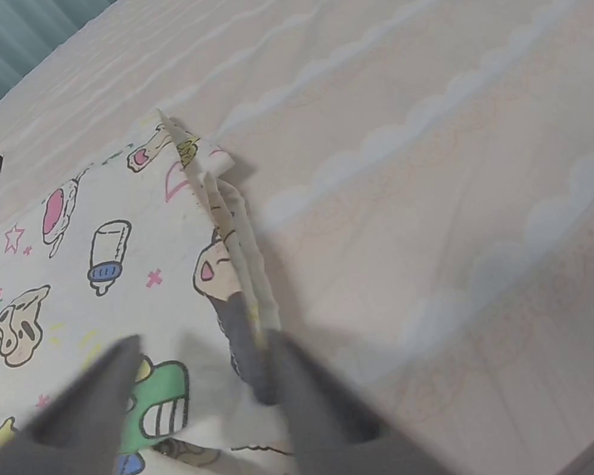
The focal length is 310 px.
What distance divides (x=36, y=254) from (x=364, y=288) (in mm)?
190

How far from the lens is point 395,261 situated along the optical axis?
0.123 metres

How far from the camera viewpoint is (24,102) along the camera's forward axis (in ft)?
1.645

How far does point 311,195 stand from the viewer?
0.148 m

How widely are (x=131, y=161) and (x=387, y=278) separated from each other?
0.147 metres

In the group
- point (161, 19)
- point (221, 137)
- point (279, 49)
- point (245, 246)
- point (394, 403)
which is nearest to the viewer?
point (394, 403)

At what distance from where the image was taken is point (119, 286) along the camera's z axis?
12.4 cm

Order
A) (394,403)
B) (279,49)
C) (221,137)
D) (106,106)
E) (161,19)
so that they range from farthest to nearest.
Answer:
(161,19)
(106,106)
(279,49)
(221,137)
(394,403)

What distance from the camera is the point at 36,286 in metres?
0.138

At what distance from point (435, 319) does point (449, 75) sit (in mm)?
125

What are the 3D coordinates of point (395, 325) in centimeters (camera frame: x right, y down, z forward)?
(3.5, 3.1, 11.3)

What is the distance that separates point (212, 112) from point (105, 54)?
15.20 inches

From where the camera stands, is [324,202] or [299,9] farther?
[299,9]

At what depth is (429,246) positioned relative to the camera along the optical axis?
0.400 feet

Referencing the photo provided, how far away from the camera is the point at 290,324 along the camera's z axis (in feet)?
0.404

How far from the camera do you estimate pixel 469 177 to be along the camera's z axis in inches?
5.05

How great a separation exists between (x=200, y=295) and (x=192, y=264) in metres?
0.013

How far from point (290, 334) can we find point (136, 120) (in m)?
0.225

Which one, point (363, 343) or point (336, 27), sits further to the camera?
point (336, 27)

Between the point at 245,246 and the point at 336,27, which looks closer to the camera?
the point at 245,246

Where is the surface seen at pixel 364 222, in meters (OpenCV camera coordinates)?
(0.028, -0.006, 0.134)

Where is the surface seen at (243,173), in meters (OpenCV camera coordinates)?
(-0.028, -0.035, 0.166)

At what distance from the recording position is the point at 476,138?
134 millimetres
